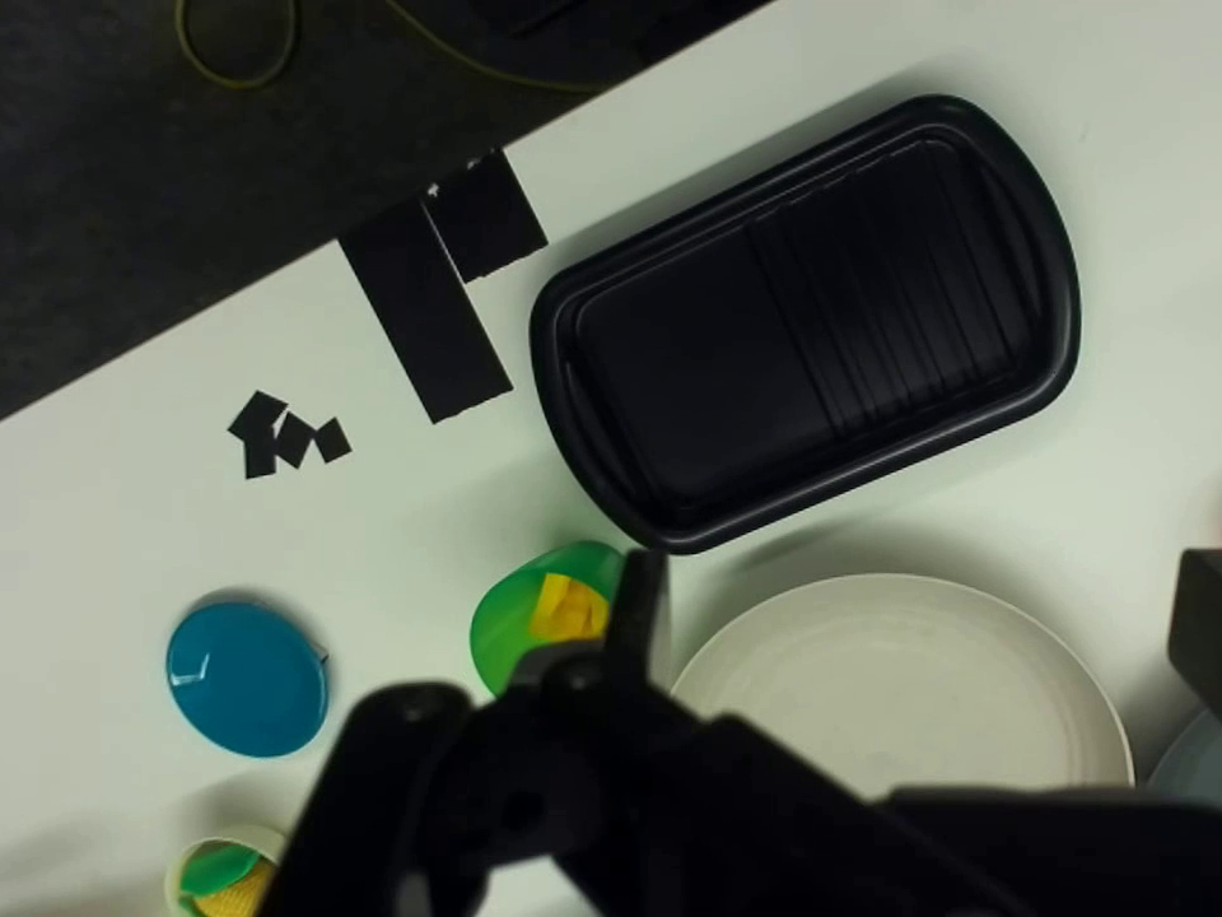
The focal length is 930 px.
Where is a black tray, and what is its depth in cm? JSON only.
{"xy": [825, 326], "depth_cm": 45.8}
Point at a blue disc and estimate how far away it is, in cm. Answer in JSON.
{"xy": [242, 660], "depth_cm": 53.7}
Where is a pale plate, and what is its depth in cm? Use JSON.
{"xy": [887, 670], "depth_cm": 50.2}
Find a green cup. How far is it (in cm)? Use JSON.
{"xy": [587, 562], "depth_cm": 45.6}
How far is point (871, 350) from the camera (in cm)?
45.8
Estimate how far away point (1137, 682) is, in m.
0.494
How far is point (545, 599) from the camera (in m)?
0.433
